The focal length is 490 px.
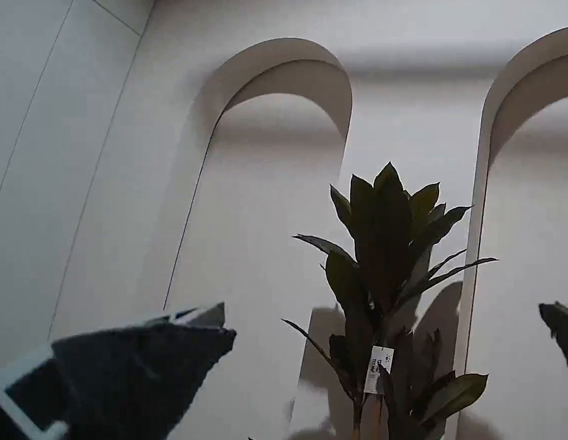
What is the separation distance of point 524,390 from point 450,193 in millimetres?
675

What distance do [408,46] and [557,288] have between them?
1.034 metres

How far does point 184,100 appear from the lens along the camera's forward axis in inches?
88.03

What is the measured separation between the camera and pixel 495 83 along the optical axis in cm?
155.9

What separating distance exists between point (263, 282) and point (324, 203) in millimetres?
393

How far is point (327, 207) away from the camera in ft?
6.407

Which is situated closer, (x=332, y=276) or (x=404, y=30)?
(x=332, y=276)

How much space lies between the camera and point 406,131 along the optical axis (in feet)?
5.458

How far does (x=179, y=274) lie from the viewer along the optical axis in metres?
2.236

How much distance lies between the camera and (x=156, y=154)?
222.2cm

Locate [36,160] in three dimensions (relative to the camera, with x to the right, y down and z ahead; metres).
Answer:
(-1.006, -0.233, 2.081)

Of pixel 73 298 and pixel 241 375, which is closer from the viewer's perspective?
pixel 241 375

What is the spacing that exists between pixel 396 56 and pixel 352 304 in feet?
3.185

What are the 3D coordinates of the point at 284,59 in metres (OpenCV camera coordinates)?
(-0.022, -0.726, 2.218)

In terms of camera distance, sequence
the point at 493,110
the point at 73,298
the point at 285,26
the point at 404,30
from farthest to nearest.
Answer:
the point at 73,298
the point at 285,26
the point at 404,30
the point at 493,110

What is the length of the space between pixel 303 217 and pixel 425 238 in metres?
0.745

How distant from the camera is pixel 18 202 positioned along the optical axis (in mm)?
2037

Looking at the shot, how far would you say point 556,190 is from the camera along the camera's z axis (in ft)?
5.031

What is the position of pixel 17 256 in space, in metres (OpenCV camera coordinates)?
(-1.065, 0.150, 2.064)

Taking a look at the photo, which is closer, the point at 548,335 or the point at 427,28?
the point at 548,335

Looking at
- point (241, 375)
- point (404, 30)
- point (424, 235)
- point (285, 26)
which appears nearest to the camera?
point (424, 235)

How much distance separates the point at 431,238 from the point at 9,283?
1.666 meters

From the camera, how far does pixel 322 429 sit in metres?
1.551
